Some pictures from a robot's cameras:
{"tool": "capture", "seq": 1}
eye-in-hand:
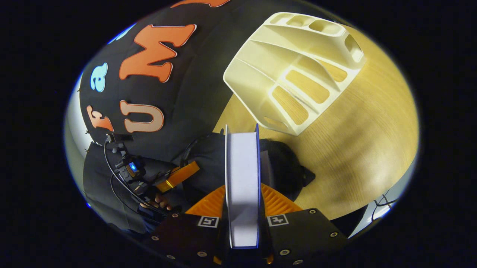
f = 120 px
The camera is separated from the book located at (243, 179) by 11.8 cm.
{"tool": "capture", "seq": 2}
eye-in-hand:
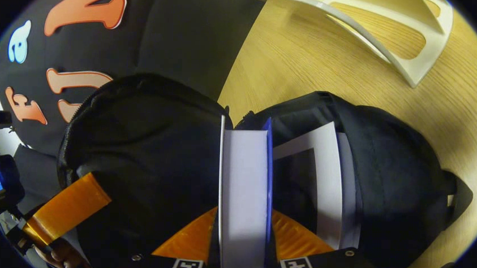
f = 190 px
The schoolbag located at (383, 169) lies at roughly 11.2 cm from the camera.
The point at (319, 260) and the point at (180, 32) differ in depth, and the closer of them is the point at (319, 260).
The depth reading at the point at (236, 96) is 53.0 cm.
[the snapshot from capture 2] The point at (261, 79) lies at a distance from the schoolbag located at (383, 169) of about 33.9 cm.
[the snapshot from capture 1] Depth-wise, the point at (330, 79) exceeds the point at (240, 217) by 9.4 cm.
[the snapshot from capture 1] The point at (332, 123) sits 19.8 cm from the camera.
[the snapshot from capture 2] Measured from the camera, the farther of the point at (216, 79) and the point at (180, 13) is the point at (216, 79).
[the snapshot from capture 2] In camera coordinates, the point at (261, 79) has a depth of 39.5 cm.
